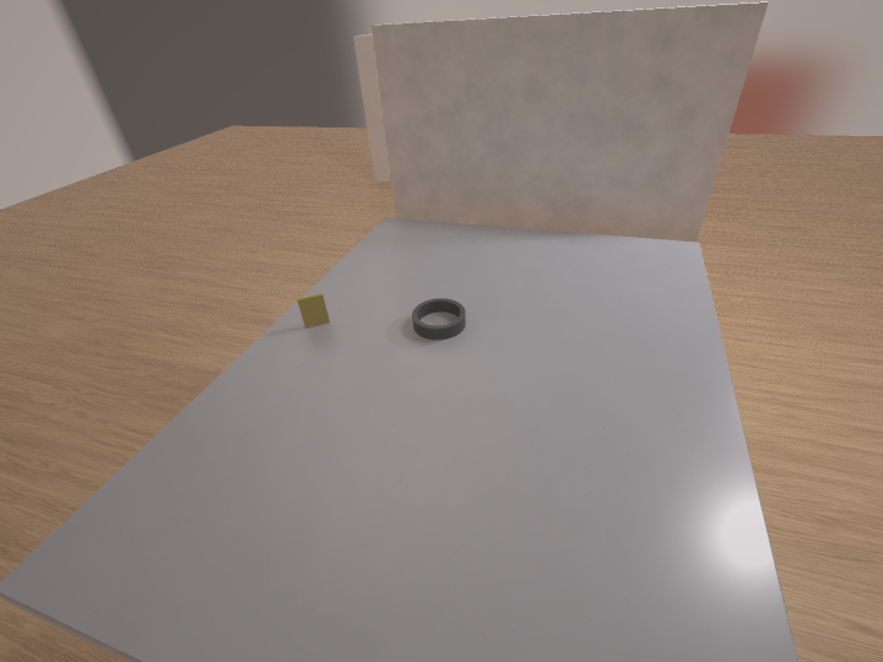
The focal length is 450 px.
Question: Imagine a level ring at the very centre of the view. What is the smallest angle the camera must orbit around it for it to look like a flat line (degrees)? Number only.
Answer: 37

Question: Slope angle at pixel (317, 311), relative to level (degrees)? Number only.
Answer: 90

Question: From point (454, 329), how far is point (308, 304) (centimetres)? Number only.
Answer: 26.0

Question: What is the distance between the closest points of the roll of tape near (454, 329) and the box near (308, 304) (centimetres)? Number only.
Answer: 15.5

